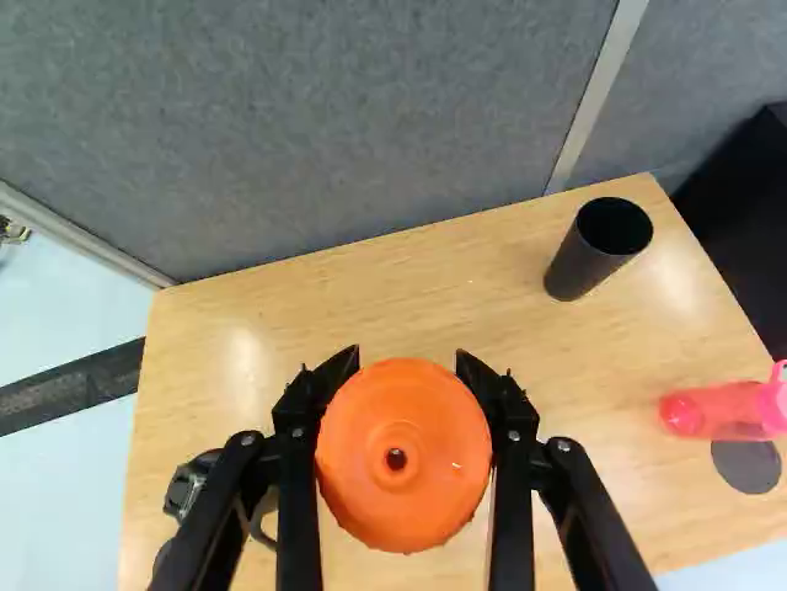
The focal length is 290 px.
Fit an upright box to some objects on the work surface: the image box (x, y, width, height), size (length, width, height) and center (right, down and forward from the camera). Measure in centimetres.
- black cup: [544, 197, 109, 105], [9.7, 9.0, 17.1], [29.1, -5.6, 44.0] cm

